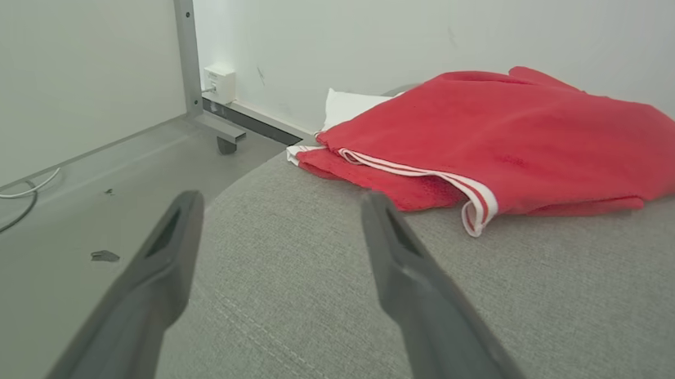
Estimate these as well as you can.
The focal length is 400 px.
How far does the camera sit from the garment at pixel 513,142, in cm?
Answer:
32.8 cm.
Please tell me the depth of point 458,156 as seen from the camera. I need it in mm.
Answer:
Estimated at 333 mm.
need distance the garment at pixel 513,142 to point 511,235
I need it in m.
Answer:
Roughly 0.074 m.
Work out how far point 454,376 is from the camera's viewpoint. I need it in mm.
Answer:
Roughly 71 mm.
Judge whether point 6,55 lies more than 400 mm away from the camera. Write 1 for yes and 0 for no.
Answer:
1
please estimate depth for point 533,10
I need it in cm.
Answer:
It's 67.7 cm away.
